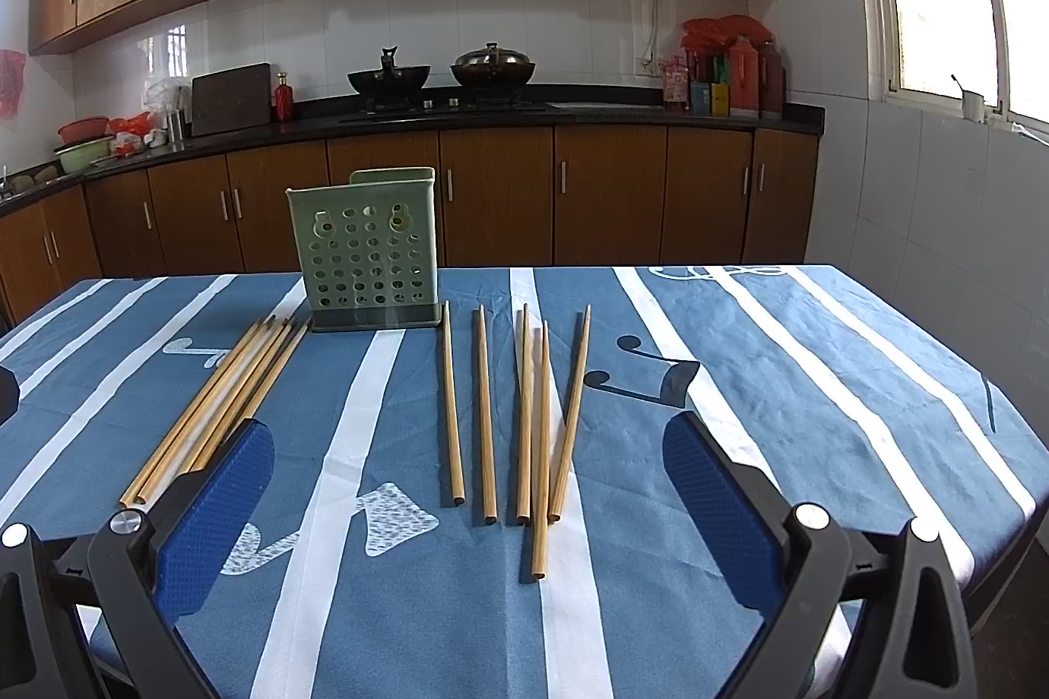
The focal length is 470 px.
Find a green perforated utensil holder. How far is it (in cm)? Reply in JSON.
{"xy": [366, 235], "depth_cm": 39.8}
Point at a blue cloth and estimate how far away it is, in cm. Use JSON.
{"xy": [438, 650], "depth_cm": 16.0}
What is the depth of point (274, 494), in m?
0.244
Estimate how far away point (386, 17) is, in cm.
174.6
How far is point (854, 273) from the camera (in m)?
1.325
